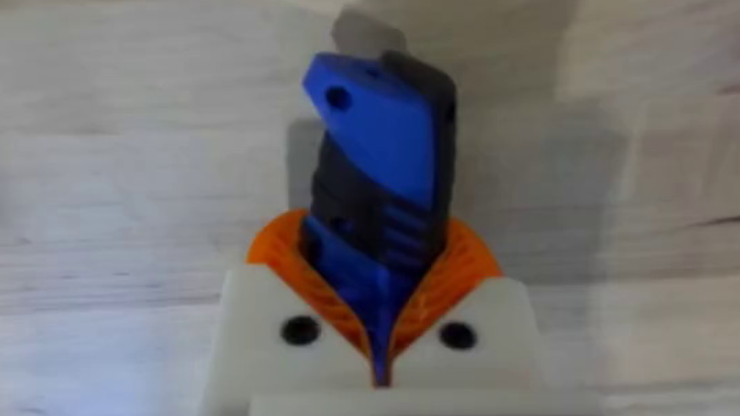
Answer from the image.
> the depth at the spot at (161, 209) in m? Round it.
0.21m
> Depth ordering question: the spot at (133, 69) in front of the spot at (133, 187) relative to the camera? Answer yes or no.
yes
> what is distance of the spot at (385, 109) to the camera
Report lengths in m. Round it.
0.16m
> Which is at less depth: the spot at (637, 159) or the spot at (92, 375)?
the spot at (637, 159)
